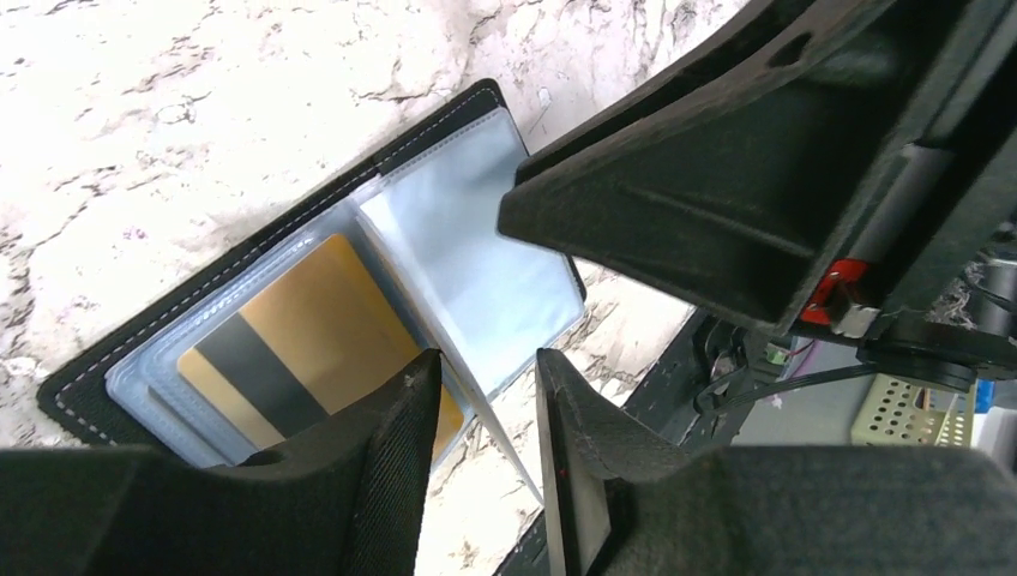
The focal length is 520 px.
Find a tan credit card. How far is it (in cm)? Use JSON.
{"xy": [316, 342], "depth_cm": 14.6}
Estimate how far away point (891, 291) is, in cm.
11.6
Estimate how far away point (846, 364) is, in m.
0.523
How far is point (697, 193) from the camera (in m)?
0.126
